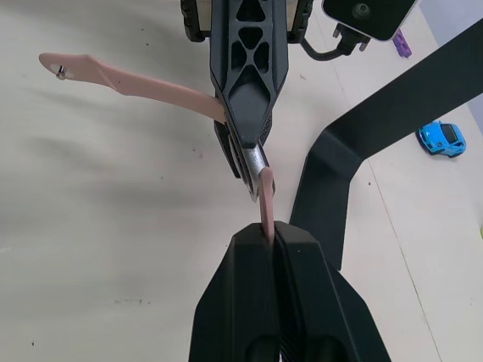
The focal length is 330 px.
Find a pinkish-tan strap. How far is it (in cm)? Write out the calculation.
Pixel: (82, 68)
Edge pixels: (39, 56), (223, 108)
Size in the image = sqrt((223 - 39)^2 + (108 - 56)^2) = 191 px
Actual size ≈ 6.4 cm
Distance from the camera = focal length * actual size / size in the image = 330 * 6.4 / 191 = 11.1 cm
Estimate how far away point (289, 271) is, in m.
0.068
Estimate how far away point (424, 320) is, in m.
0.261
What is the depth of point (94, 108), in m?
0.180
